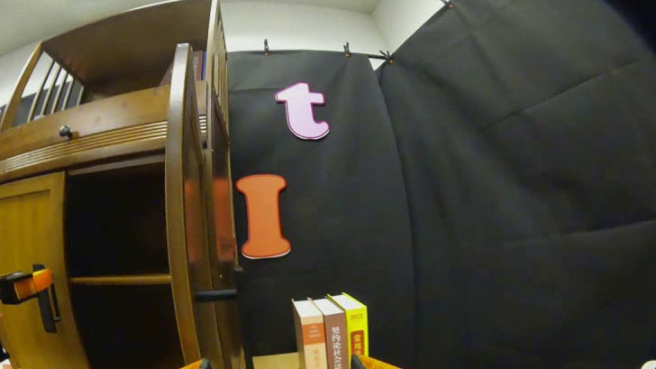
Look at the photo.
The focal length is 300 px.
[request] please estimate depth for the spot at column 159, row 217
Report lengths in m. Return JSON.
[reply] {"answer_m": 0.737}
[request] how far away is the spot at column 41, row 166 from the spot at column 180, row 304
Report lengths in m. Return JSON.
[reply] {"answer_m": 0.554}
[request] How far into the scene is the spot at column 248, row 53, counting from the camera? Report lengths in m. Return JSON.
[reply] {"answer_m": 1.272}
